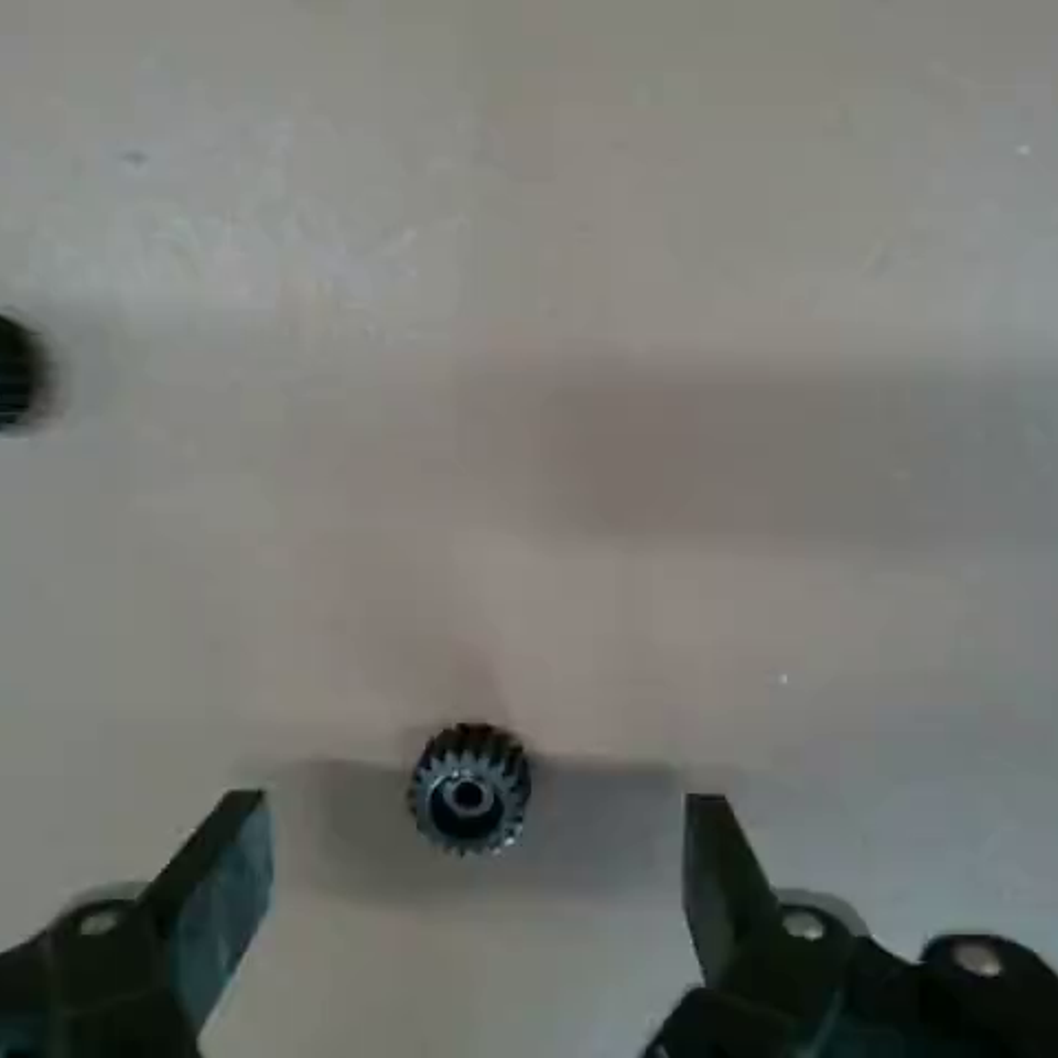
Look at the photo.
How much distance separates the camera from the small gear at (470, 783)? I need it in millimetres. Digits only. 155
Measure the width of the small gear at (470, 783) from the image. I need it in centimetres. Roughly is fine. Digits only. 2
